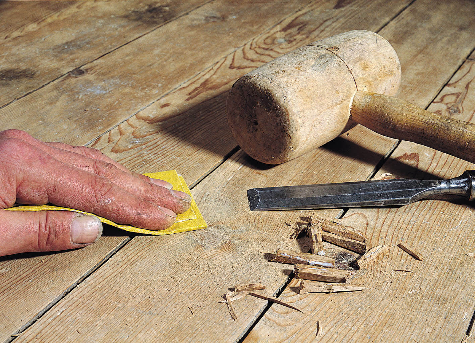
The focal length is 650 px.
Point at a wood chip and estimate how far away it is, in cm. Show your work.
Pixel: (327, 287)
Edges: (299, 287), (365, 288)
Size in pixels = √((365 − 299)² + (288 − 287)²) = 66 px
Physical size ≈ 3.6 cm
Distance from the camera = focal length × physical size / size in pixels = 650 × 3.6 / 66 = 35.5 cm
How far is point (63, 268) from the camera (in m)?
0.358
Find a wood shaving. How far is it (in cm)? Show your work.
Pixel: (274, 300)
Edges: (250, 292), (303, 312)
Size in pixels = √((303 − 250)² + (312 − 292)²) = 57 px
Physical size ≈ 3.0 cm
Distance from the camera = focal length × physical size / size in pixels = 650 × 3.0 / 57 = 34.2 cm
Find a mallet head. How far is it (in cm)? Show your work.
Pixel: (308, 94)
Edges: (234, 136), (391, 47)
Size in pixels = √((391 − 234)² + (136 − 47)²) = 180 px
Physical size ≈ 11.8 cm
Distance from the camera = focal length × physical size / size in pixels = 650 × 11.8 / 180 = 42.6 cm
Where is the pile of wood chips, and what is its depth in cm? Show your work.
Pixel: (319, 263)
Edges: (221, 301), (403, 244)
Size in pixels = √((403 − 221)² + (301 − 244)²) = 191 px
Physical size ≈ 10.7 cm
Distance from the camera = focal length × physical size / size in pixels = 650 × 10.7 / 191 = 36.4 cm
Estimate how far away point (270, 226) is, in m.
0.390
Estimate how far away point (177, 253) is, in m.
0.370
